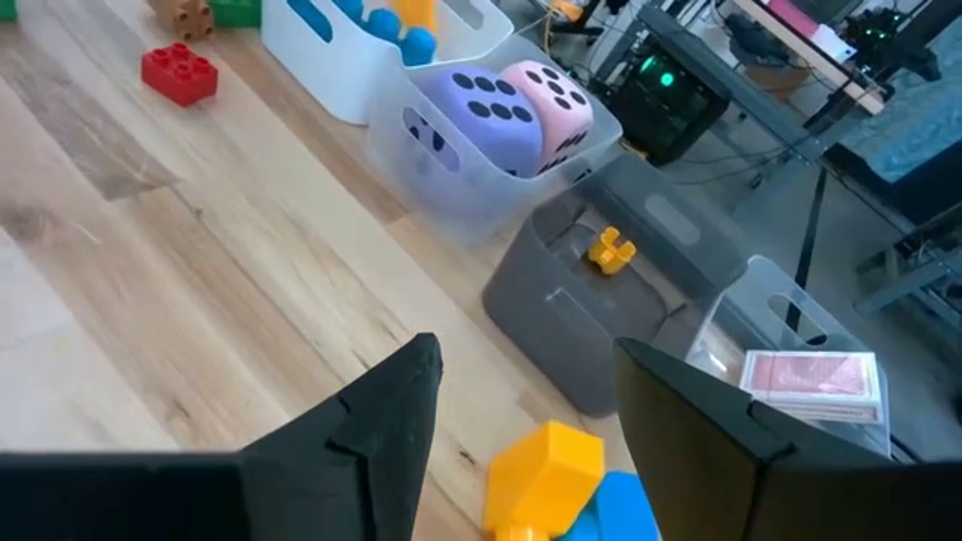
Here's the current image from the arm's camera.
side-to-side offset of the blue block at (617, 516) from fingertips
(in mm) 61 millimetres to the right
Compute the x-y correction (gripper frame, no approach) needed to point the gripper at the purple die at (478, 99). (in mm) 13 millimetres to the left, 49 millimetres up
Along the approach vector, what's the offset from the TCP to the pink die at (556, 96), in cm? 33.3 centimetres
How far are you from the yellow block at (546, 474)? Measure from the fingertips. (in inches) 5.4 inches
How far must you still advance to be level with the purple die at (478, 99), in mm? 261 millimetres
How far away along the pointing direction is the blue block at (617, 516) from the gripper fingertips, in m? 0.100 metres
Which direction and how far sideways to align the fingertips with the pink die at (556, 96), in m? 0.051 metres to the right
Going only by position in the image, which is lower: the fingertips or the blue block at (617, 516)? the blue block at (617, 516)
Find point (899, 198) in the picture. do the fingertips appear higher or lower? lower
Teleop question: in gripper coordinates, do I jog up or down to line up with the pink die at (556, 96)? up
